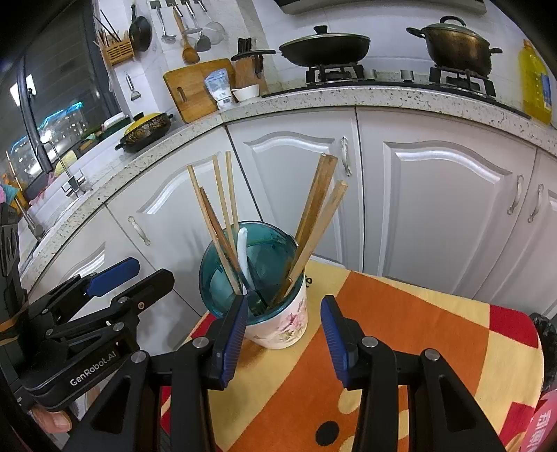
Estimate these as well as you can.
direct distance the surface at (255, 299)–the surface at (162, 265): 47.5cm.
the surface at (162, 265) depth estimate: 60.4cm.
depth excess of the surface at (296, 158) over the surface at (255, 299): 34.5cm.
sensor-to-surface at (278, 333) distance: 21.9cm.
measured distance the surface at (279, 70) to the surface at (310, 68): 42.2cm.
